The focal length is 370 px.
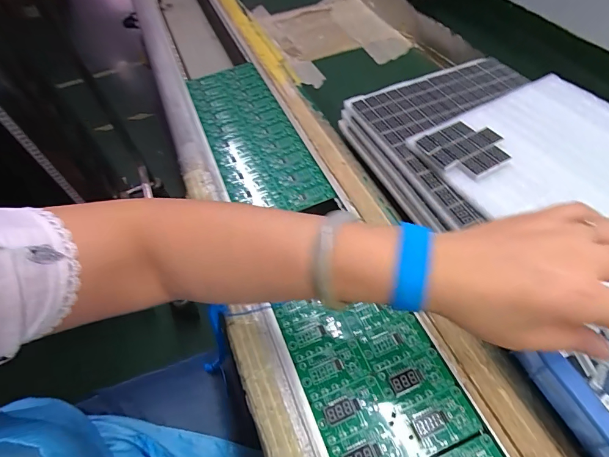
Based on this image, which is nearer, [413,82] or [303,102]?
[413,82]

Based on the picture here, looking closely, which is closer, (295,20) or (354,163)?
(354,163)

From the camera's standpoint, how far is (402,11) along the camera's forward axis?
78.6cm

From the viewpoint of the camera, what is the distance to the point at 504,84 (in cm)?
47.1

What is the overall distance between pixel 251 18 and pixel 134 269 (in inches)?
32.52

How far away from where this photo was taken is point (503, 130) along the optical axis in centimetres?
39.4

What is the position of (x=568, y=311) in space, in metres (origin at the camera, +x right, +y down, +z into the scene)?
(0.143, 0.045, 0.199)

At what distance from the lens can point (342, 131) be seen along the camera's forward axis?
51.0 centimetres

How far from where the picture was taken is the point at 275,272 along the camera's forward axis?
252mm

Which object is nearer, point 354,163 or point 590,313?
point 590,313

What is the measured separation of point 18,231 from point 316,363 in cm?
25.5

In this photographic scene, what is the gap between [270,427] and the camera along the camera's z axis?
0.31 metres

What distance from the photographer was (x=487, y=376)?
32.0 cm

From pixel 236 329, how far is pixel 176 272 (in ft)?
0.41

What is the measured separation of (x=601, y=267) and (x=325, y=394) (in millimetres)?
232

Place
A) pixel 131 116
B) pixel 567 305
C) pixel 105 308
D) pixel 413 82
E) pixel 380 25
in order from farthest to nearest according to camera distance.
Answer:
pixel 131 116, pixel 380 25, pixel 413 82, pixel 105 308, pixel 567 305

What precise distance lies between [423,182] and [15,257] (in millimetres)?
337

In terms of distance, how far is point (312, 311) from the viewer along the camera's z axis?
0.38 metres

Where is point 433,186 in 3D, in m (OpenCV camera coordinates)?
(0.129, -0.042, 0.368)

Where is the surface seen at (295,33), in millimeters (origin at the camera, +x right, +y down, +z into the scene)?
(-20, -419, 794)

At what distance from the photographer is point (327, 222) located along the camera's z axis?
251 mm

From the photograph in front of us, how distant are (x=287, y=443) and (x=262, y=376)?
58 millimetres

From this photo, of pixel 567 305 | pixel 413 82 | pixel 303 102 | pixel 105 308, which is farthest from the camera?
pixel 303 102
